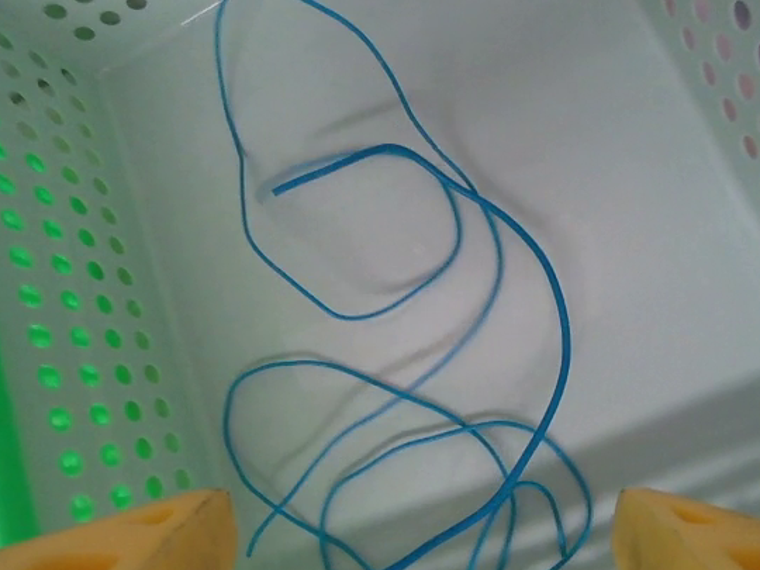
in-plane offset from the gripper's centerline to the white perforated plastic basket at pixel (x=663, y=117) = Right by 0.091 m, up by 0.047 m
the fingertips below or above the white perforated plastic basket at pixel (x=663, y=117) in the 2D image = Below
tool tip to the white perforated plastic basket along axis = 0.148 m
